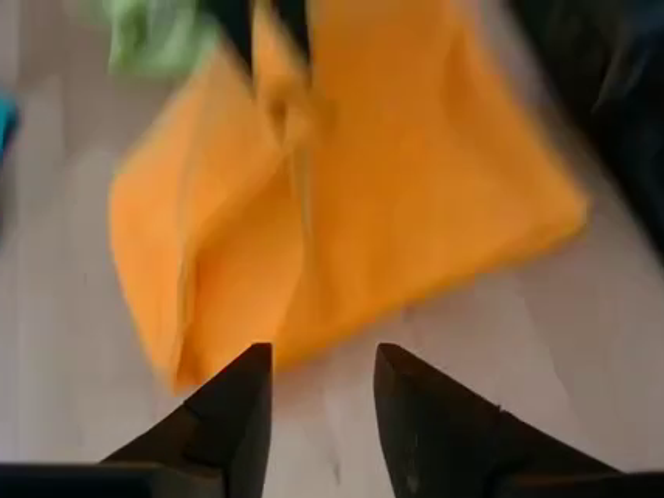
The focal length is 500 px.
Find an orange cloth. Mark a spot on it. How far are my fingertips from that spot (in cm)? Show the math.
Where the fingertips would meet: at (327, 372), depth ~ 11.0 cm
Orange cloth: at (321, 202), depth ~ 24.8 cm
Forward = object depth - fingertip depth = 24.8 - 11.0 = 13.8 cm
Right of the fingertips ~ 1.0 cm
Down from the fingertips ~ -6.0 cm
Total distance = sqrt(forward**2 + right**2 + down**2) = sqrt(13.8**2 + 1.0**2 + (-6.0)**2) = 15.1 cm
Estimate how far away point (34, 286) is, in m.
0.33
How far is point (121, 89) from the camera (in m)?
0.36
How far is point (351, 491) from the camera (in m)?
0.21
